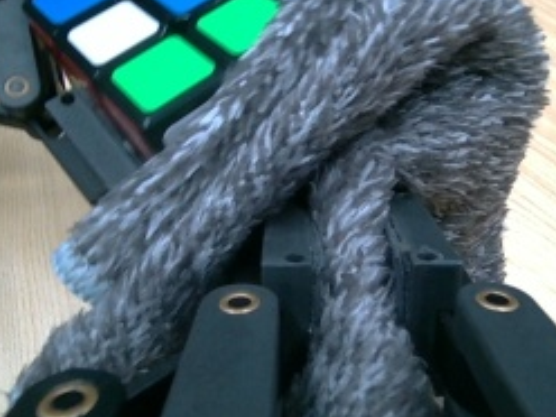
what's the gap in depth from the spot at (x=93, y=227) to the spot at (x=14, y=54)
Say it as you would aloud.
three centimetres

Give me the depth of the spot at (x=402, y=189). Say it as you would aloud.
ten centimetres

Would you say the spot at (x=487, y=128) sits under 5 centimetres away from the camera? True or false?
false

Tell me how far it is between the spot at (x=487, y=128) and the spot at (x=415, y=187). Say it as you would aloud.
two centimetres

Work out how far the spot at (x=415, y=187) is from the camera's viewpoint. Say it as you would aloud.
ten centimetres

